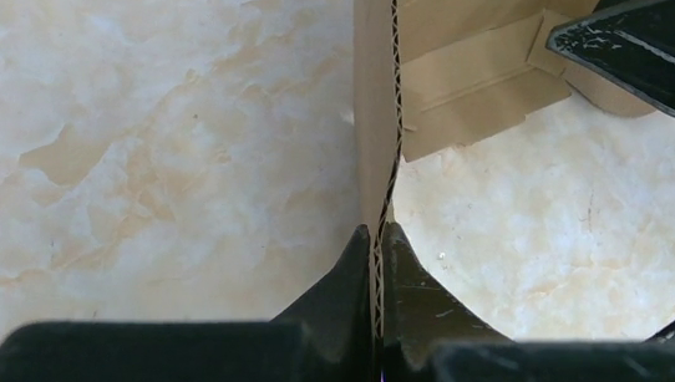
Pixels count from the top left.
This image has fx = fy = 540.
The distance between the lens and the spot at (x=64, y=96) is 11.7 inches.
Of the spot at (x=313, y=281) and the spot at (x=528, y=95), the lower depth value goes to the spot at (x=313, y=281).
Of the spot at (x=442, y=177) and the spot at (x=8, y=194), nearest the camera position is the spot at (x=8, y=194).
The spot at (x=265, y=220) appears at a camera distance of 12.2 inches.
The picture puts the spot at (x=35, y=86) at a depth of 11.6 inches.
A straight line from the spot at (x=528, y=95) to the spot at (x=313, y=281) would be 7.7 inches long.
